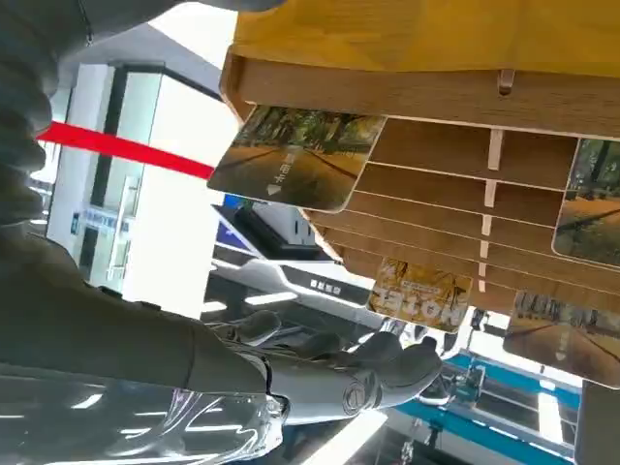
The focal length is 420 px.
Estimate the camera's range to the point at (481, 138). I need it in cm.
15.1
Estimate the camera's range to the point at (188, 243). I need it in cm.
382.3
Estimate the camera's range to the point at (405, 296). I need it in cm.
24.5
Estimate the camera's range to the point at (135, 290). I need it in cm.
340.4
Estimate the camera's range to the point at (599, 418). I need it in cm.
22.8
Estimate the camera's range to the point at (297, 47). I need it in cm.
15.3
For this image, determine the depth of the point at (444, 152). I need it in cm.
15.5
